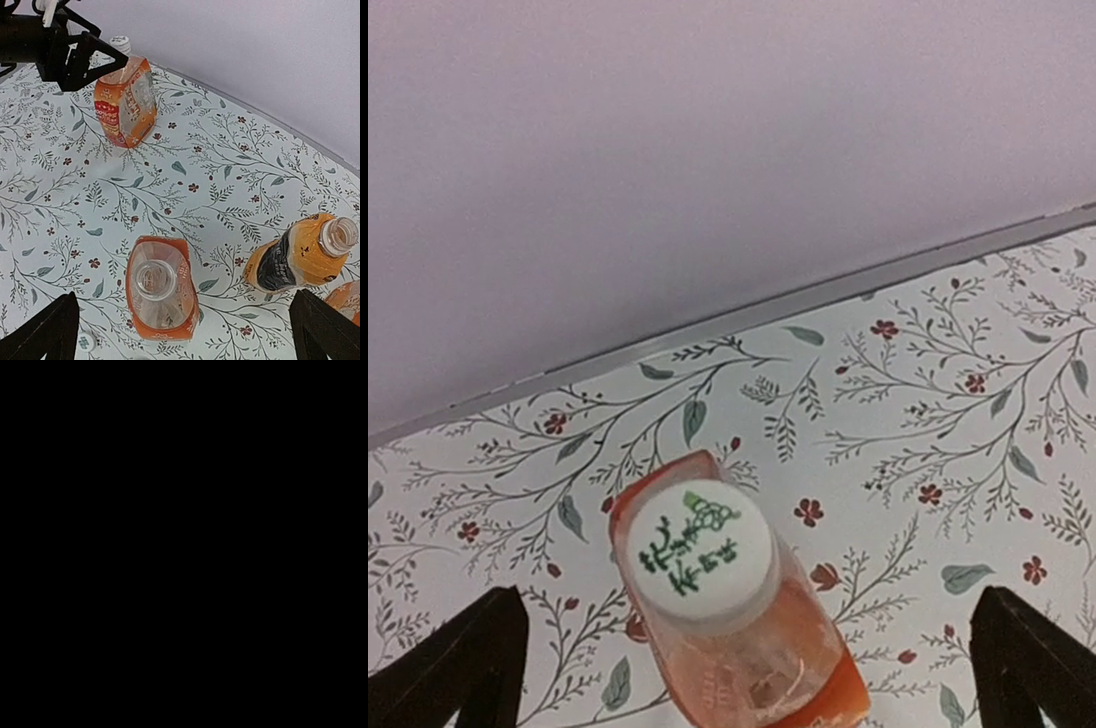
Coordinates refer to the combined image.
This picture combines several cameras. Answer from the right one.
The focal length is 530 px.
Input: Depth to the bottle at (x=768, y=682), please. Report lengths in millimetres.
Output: 122
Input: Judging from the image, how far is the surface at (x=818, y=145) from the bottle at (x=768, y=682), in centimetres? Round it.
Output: 29
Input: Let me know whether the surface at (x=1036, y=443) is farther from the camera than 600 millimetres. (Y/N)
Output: N.
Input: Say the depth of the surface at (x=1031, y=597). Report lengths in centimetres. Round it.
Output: 25
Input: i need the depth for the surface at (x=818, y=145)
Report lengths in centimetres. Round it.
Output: 31
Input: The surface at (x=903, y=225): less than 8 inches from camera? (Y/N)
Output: N.
